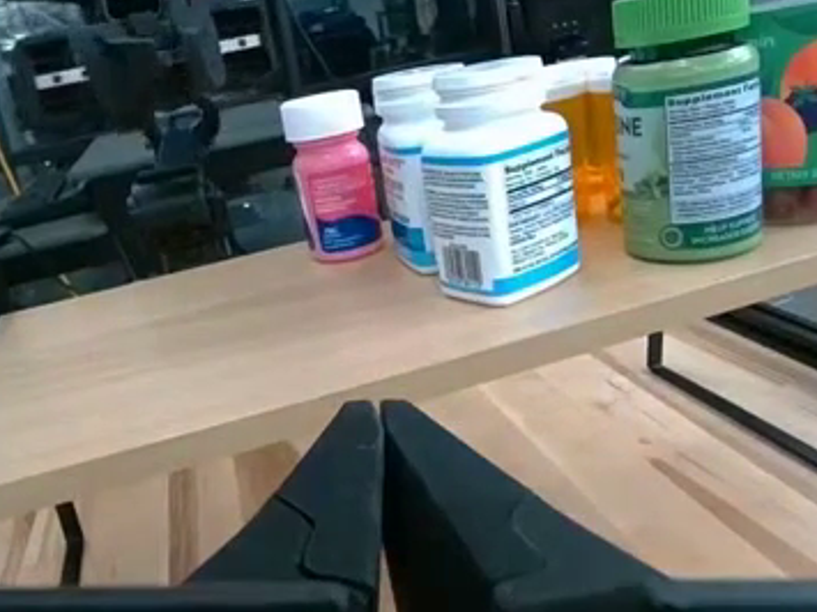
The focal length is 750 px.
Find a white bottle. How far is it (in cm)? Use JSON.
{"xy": [498, 159], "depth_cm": 25.7}
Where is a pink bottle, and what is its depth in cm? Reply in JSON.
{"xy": [325, 116], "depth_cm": 35.2}
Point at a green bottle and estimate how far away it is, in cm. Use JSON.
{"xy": [686, 90], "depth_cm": 25.7}
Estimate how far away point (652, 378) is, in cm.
49.6
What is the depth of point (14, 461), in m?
0.23
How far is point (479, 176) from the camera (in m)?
0.26
